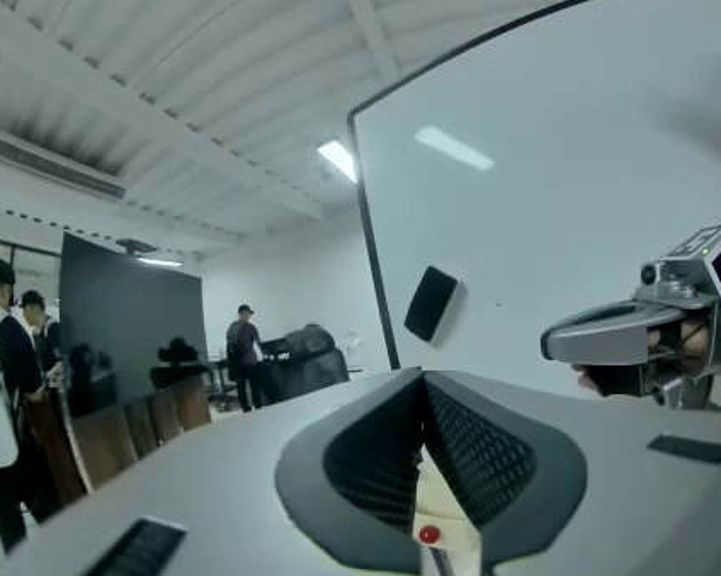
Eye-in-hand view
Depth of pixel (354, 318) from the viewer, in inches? approximately 140.9 in
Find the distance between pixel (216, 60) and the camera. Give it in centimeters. approximately 127.2 cm
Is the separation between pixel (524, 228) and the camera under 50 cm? yes
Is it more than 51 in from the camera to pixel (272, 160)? yes
